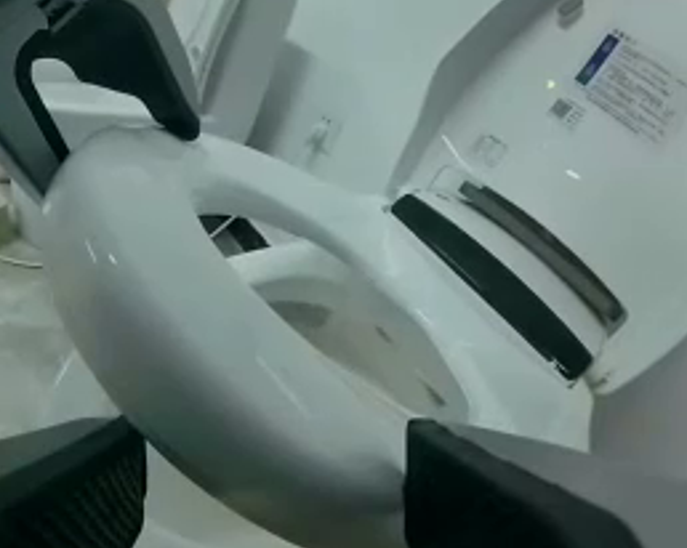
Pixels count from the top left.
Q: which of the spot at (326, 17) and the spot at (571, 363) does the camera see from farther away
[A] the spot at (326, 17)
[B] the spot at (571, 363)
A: [A]
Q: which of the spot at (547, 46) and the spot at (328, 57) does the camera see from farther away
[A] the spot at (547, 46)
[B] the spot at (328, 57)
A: [B]
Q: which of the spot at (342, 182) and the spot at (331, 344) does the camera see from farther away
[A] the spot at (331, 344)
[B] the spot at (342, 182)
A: [B]
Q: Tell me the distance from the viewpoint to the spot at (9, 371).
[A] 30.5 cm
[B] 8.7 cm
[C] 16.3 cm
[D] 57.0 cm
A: [D]
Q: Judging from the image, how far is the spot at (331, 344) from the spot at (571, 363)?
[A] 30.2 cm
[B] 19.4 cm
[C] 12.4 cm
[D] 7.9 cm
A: [A]
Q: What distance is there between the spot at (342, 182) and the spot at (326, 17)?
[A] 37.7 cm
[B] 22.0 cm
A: [A]
